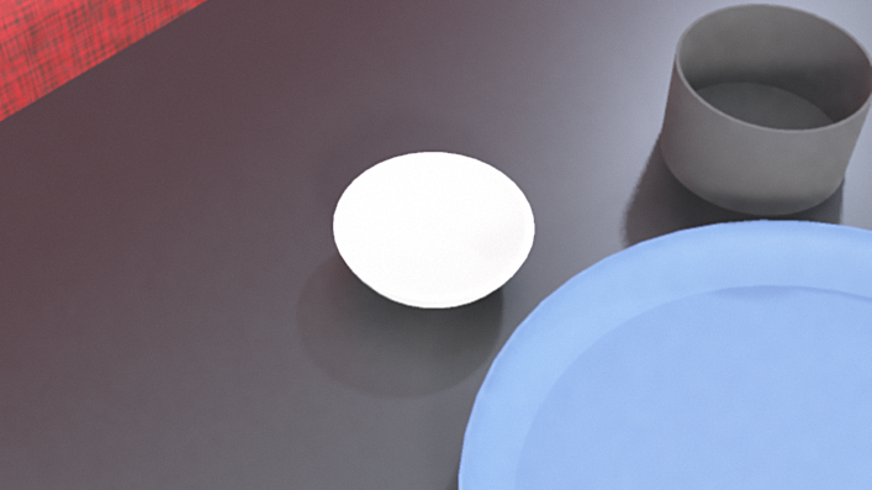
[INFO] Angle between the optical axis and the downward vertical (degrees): 41 degrees
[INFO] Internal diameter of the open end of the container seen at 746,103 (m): 0.08 m
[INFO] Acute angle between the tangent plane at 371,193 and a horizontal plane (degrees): 62 degrees
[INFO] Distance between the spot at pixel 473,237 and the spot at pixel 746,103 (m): 0.15 m
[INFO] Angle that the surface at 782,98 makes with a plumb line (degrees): 89 degrees
